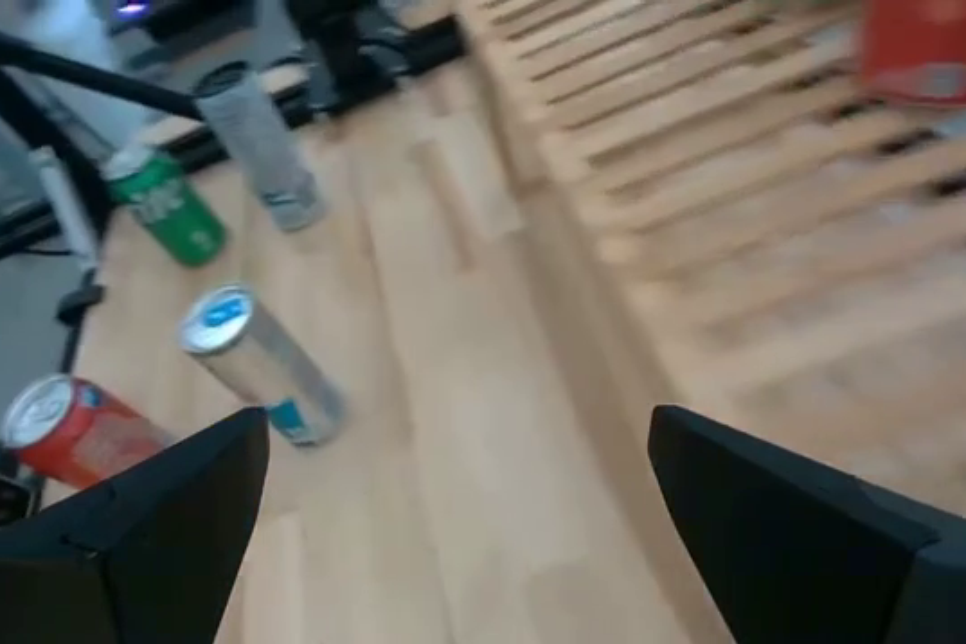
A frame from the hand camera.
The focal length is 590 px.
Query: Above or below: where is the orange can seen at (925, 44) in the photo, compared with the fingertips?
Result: above
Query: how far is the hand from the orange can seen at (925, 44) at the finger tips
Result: 231 mm
